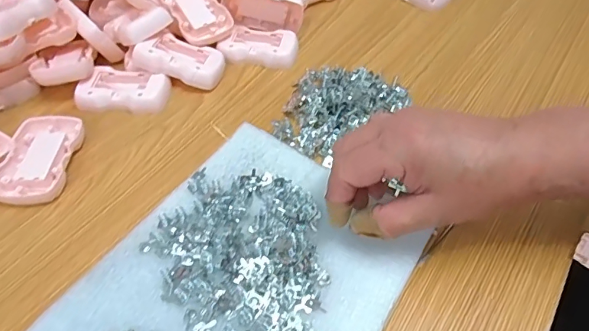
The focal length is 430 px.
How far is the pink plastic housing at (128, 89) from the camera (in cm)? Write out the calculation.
Endpoints: (75, 87), (170, 91)
Real size ≈ 9.2 cm
Size in the image = √((170 − 75)² + (91 − 87)²) = 95 px
Distance from the camera = focal length × real size / size in the image = 430 × 9.2 / 95 = 41.6 cm
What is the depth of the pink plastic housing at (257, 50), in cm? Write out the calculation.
Endpoints: (217, 43), (297, 51)
Real size ≈ 8.8 cm
Size in the image = √((297 − 217)² + (51 − 43)²) = 80 px
Distance from the camera = focal length × real size / size in the image = 430 × 8.8 / 80 = 47.3 cm
